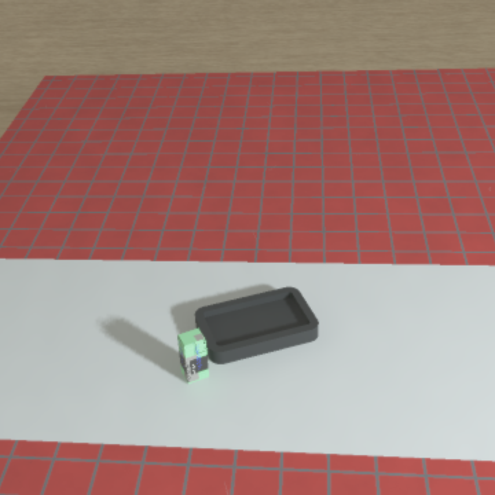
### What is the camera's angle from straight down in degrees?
55

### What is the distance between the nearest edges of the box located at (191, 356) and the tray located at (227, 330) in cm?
1.1

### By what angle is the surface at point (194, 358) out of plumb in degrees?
0

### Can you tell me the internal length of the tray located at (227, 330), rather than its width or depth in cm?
10.1

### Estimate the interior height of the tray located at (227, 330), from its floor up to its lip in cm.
0.8

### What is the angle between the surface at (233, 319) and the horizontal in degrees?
0

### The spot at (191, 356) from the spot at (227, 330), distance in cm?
7.7

